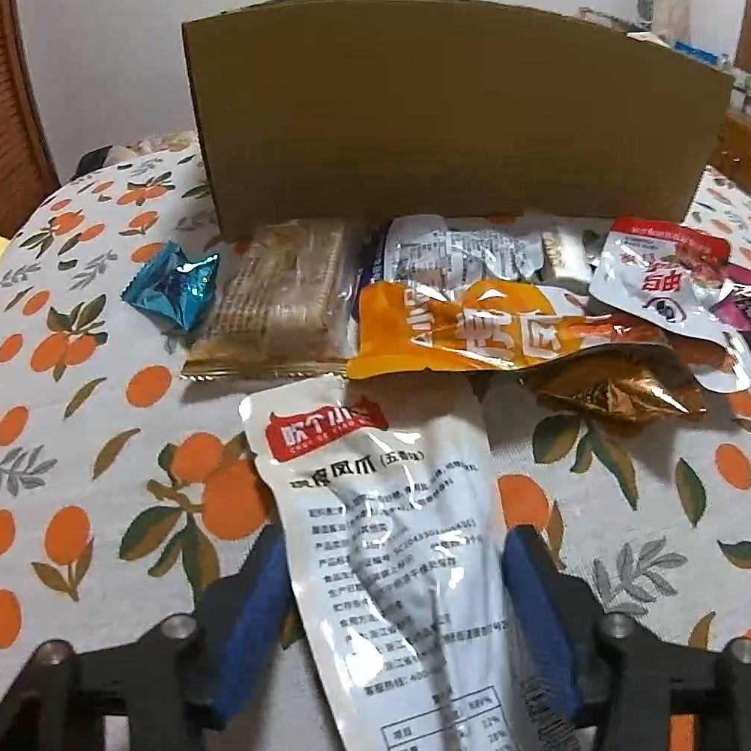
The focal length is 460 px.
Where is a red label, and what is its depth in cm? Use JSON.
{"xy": [295, 435], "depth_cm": 14.2}
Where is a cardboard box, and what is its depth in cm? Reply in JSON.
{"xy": [370, 107], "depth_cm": 17.7}
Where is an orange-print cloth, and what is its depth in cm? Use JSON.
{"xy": [70, 489], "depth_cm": 13.3}
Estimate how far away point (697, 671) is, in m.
0.063
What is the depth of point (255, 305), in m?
0.159
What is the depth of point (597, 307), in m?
0.164
